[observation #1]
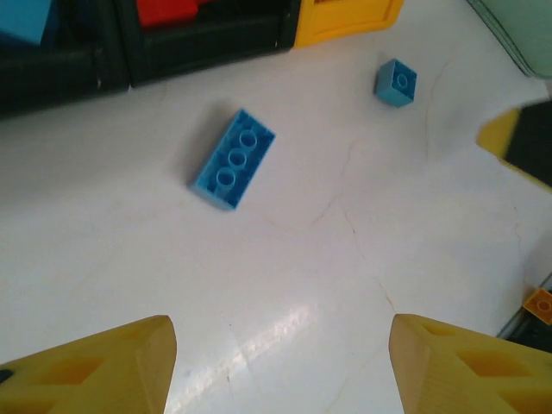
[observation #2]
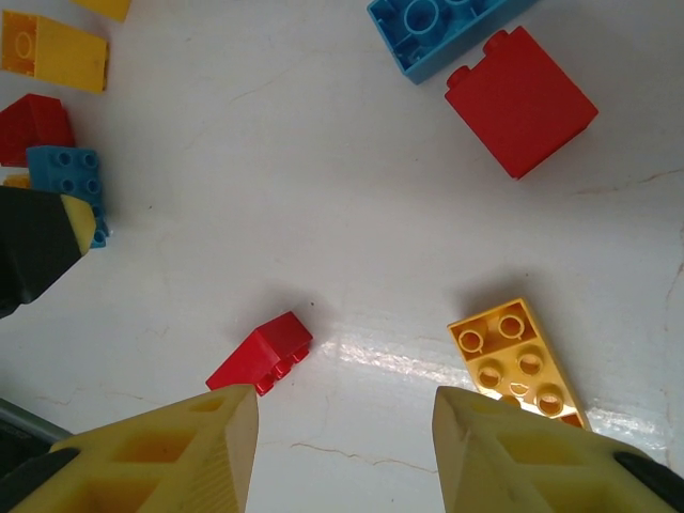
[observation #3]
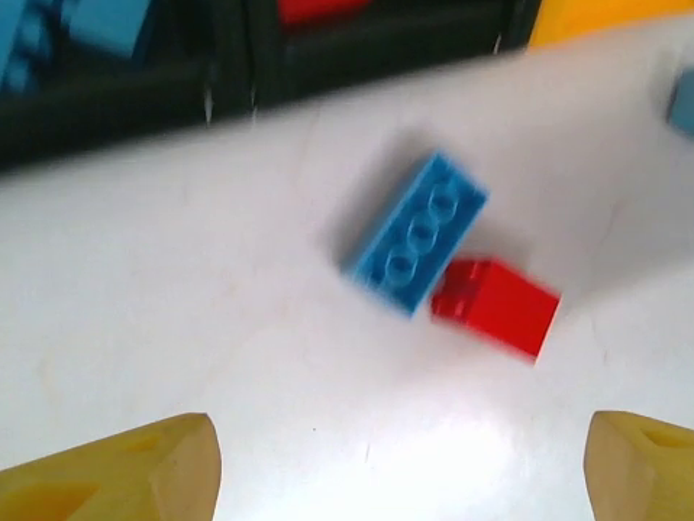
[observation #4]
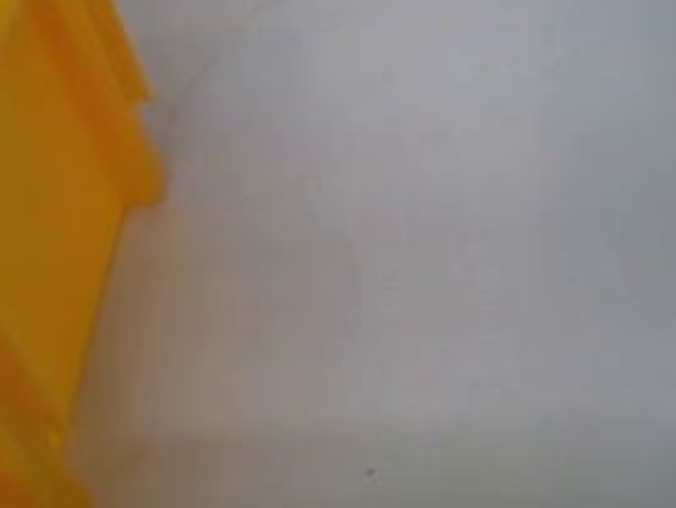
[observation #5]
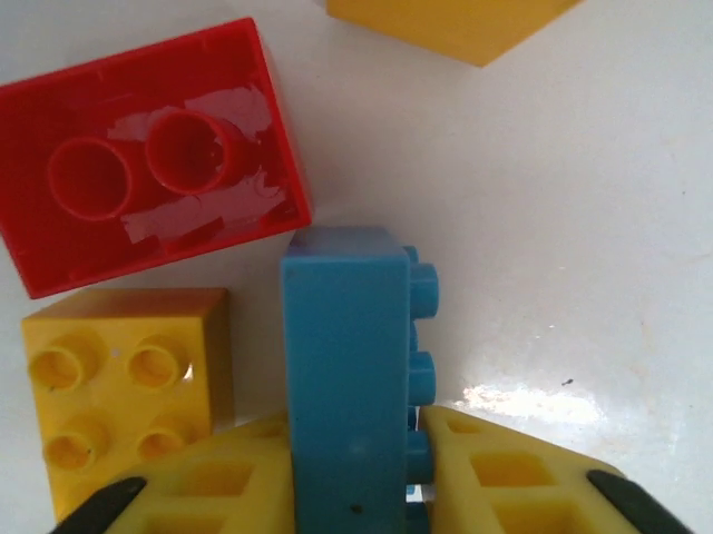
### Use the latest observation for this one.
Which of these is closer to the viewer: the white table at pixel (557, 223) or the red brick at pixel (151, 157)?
The red brick

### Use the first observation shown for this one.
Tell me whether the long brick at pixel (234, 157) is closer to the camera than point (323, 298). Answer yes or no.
Yes

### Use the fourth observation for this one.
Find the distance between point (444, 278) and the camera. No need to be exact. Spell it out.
Twenty-two centimetres

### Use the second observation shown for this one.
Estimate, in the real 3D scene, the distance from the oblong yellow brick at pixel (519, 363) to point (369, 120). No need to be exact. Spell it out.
Twelve centimetres

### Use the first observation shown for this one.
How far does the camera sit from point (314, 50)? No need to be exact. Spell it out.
Thirty centimetres

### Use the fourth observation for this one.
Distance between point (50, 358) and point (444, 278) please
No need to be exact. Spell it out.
Eight centimetres

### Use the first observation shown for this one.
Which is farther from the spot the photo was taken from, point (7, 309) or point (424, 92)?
Point (424, 92)

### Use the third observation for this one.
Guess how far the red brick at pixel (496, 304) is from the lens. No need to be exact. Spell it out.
Twenty-three centimetres

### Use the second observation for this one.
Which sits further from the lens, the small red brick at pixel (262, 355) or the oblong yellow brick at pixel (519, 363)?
The small red brick

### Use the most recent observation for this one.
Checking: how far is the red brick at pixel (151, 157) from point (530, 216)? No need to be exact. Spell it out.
Eight centimetres

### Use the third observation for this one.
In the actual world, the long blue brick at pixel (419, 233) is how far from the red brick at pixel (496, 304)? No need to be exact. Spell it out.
Four centimetres

